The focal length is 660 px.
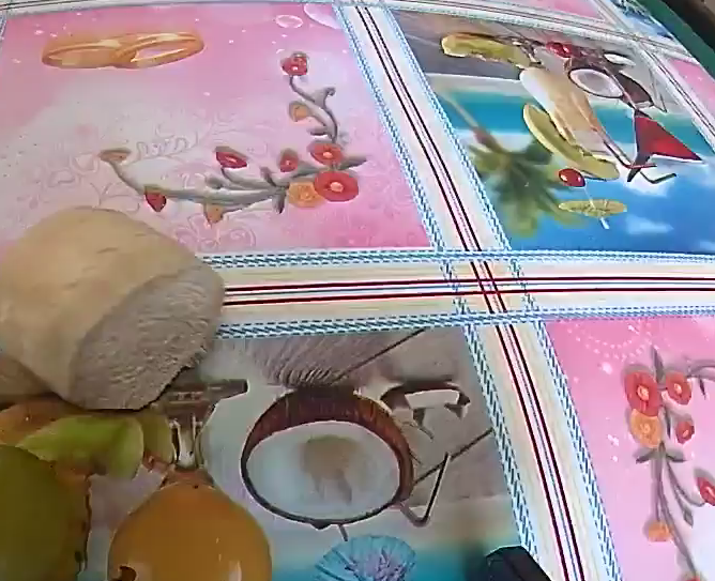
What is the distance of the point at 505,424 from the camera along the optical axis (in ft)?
0.453

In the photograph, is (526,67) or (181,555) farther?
(526,67)

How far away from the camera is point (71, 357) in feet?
0.344

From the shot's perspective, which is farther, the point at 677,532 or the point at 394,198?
the point at 394,198

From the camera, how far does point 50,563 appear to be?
3.51 inches

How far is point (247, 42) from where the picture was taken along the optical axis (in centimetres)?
21.5

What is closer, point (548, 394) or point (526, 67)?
point (548, 394)

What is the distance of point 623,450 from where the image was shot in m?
0.140

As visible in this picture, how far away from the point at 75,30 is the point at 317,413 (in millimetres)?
168

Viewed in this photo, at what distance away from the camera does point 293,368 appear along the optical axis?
0.137 metres

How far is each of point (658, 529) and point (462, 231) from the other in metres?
0.089

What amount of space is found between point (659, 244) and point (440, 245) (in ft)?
0.252

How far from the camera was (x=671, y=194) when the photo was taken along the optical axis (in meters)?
0.210

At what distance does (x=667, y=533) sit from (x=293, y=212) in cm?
11.8

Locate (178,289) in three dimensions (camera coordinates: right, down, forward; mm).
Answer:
(-31, 0, 113)

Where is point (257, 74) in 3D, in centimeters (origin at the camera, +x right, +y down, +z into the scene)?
(-3.0, -7.0, 20.4)

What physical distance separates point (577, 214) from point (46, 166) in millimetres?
151

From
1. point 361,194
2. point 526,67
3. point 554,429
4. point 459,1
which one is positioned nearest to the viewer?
point 554,429

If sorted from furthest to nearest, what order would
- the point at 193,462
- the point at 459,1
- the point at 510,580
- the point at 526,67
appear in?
the point at 459,1, the point at 526,67, the point at 193,462, the point at 510,580

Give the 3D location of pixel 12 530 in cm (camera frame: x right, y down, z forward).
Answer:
(-5.2, 3.6, 8.5)

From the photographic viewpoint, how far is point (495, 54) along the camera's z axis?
0.242 meters

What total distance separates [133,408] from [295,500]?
0.037 meters

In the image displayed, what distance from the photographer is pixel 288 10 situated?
9.24 inches
